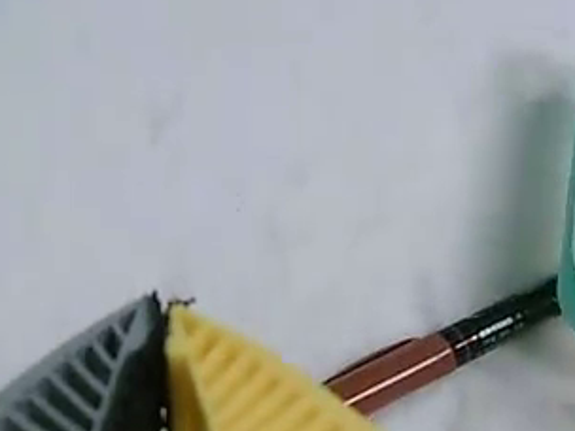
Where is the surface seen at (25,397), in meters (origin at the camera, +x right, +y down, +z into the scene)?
(-0.032, 0.022, 0.104)

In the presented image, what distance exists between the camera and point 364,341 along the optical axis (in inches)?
9.13

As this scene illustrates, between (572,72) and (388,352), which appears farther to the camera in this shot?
(572,72)

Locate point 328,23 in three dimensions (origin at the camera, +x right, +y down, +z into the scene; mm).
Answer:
(15, -72, 322)

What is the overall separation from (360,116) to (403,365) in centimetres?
10.2

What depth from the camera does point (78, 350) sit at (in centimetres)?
11.4

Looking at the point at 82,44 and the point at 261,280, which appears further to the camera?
the point at 82,44

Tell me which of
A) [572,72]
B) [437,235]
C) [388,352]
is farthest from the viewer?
[572,72]

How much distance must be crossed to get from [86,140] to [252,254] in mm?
75

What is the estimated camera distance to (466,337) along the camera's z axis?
0.222 meters

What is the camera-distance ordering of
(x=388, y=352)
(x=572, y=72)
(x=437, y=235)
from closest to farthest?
(x=388, y=352) → (x=437, y=235) → (x=572, y=72)

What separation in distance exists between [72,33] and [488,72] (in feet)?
0.506

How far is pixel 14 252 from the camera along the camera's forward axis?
25.0cm

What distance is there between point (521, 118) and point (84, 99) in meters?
0.149

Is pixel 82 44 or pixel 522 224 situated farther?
pixel 82 44

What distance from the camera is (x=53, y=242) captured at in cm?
25.3

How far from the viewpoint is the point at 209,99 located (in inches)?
11.60

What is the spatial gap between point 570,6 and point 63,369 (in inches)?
10.78

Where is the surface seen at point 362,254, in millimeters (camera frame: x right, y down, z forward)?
(22, 11, 251)

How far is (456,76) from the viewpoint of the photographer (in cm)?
30.2

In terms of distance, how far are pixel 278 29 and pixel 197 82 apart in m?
0.041

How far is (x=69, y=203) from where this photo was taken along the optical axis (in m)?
0.263

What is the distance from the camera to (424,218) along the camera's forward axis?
260 millimetres
